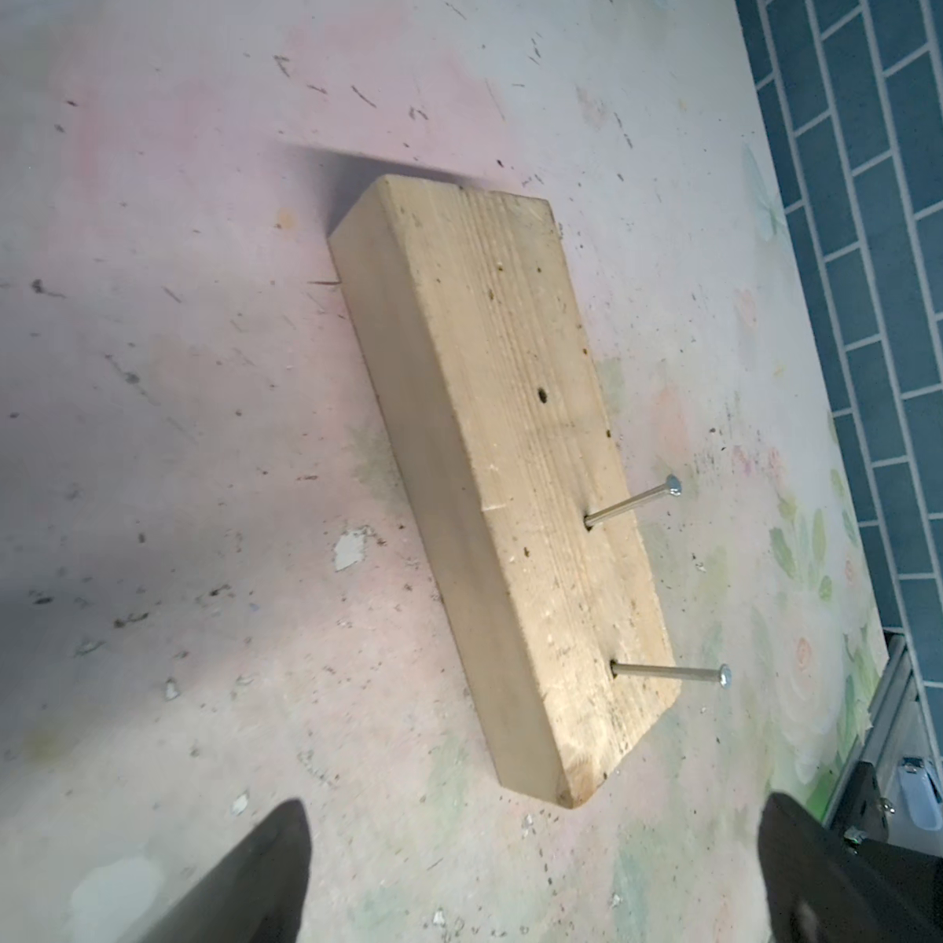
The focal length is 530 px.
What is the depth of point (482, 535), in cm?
17.7
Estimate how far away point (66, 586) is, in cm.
12.9
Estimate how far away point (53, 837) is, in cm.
12.2
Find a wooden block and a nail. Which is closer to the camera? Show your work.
Wooden block: at (449, 257), depth ≈ 17.5 cm
Nail: at (669, 486), depth ≈ 23.4 cm
Comparison: 17.5 < 23.4
Closer to the camera: wooden block
